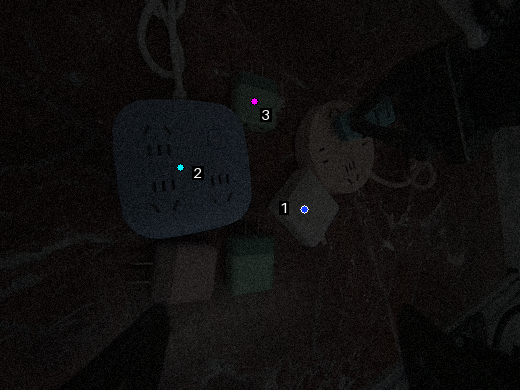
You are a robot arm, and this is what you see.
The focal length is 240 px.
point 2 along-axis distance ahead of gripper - 11.1 cm.
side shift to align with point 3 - 2.6 cm left.
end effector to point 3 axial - 17.3 cm.
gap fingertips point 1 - 15.2 cm.
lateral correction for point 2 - 7.8 cm left.
